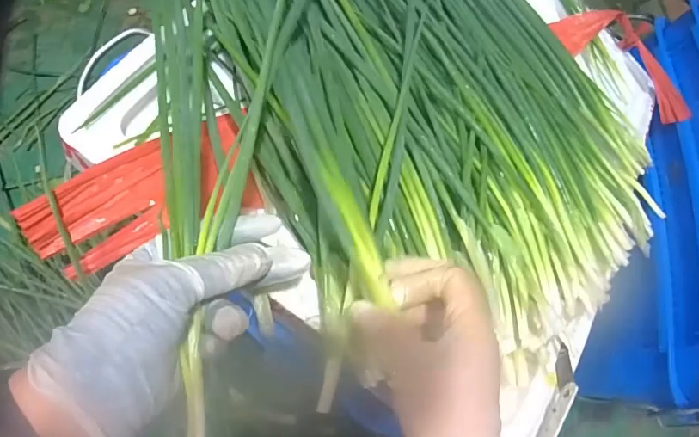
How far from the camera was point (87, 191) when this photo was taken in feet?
1.026

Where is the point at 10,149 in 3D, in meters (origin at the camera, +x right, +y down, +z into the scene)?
(-0.481, -0.126, 0.654)

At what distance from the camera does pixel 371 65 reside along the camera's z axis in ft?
1.332

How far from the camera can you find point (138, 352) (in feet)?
0.698

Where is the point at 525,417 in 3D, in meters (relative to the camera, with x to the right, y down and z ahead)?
(0.150, 0.156, 0.397)

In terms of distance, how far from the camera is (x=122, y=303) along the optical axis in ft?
0.728

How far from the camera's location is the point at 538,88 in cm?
53.5

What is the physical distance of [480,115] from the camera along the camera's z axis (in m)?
0.431

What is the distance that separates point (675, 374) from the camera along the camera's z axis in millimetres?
583

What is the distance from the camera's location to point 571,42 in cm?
62.4

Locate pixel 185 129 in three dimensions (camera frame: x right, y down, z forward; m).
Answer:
(-0.094, -0.055, 0.299)

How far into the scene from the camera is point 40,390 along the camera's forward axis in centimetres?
19.0
